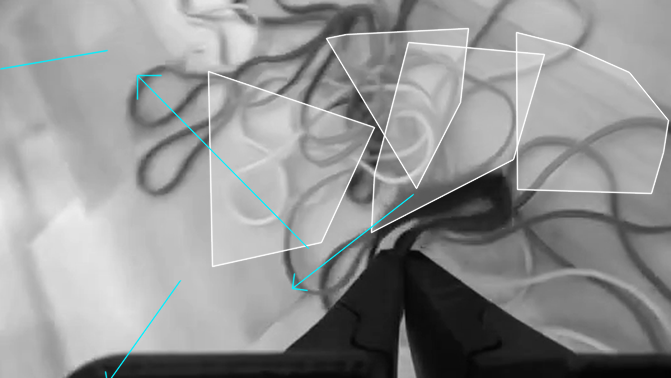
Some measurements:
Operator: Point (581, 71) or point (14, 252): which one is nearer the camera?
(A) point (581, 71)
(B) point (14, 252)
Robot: A
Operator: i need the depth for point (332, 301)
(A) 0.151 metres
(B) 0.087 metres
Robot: A
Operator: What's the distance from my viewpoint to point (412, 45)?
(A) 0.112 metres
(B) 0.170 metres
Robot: B
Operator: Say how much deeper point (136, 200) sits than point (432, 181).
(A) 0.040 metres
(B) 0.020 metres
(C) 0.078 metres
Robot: C
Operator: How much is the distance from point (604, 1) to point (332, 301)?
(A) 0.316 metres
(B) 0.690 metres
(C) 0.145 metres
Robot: C
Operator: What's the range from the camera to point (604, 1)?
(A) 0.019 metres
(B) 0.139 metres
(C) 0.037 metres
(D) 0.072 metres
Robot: B
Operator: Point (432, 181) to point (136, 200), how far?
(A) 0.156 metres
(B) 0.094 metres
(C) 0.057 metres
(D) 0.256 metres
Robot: A
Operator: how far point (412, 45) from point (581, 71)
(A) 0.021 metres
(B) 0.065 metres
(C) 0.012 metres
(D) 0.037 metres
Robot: B
